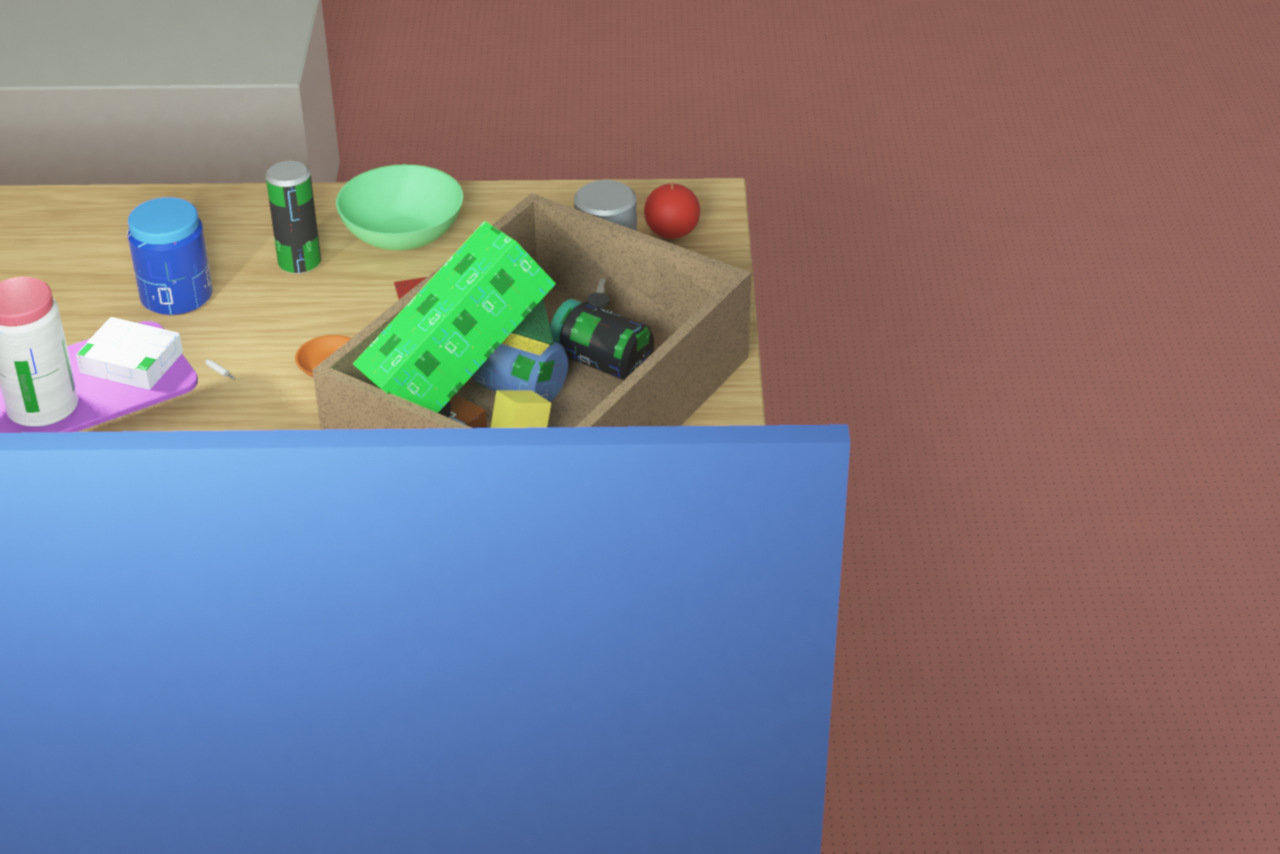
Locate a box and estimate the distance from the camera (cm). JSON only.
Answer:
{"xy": [456, 320], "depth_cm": 222.6}

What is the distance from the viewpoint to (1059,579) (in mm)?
3210

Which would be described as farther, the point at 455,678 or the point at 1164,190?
the point at 1164,190

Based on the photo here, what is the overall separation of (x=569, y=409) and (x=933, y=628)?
0.96 metres

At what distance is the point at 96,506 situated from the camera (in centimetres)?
156.1

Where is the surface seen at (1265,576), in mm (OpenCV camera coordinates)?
(941, 225, 3212)

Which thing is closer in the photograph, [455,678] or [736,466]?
[736,466]

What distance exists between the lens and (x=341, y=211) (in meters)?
2.63

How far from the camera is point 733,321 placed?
2.39 meters

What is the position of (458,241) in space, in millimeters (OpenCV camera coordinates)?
(-225, -230, 2646)

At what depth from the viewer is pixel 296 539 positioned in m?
1.58

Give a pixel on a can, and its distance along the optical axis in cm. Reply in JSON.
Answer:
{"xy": [293, 217], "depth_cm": 253.7}

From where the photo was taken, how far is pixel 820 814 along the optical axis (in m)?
1.78

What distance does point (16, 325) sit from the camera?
2.08 meters

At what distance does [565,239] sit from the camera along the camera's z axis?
2.50m

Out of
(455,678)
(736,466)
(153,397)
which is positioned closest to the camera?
(736,466)

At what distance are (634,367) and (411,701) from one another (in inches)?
30.71

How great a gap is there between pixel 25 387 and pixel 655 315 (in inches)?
28.78

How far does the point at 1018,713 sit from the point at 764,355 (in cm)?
88.8
